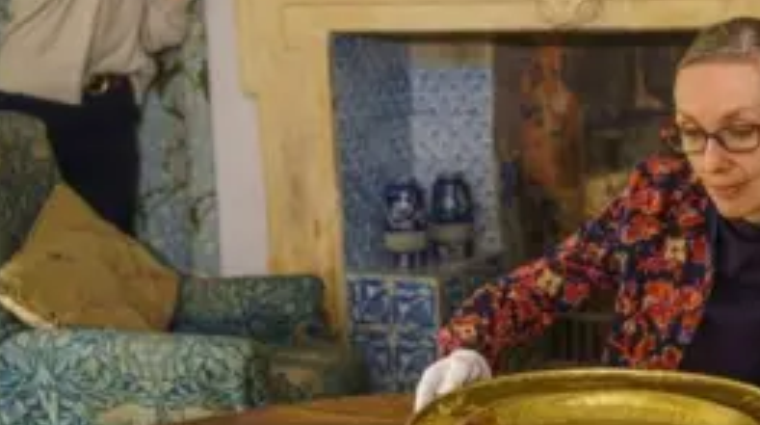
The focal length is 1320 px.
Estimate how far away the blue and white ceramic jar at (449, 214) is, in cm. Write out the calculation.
Endpoints: (453, 172), (452, 257)
True size ≈ 22.4 cm
Apparent size = sqrt((453 - 452)^2 + (257 - 172)^2) = 85 px
Distance = focal length * true size / apparent size = 1320 * 22.4 / 85 = 347.9 cm
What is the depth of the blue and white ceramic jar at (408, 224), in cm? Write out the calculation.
Endpoints: (401, 179), (408, 269)
True size ≈ 23.4 cm
Apparent size = sqrt((408 - 401)^2 + (269 - 179)^2) = 90 px
Distance = focal length * true size / apparent size = 1320 * 23.4 / 90 = 343.2 cm
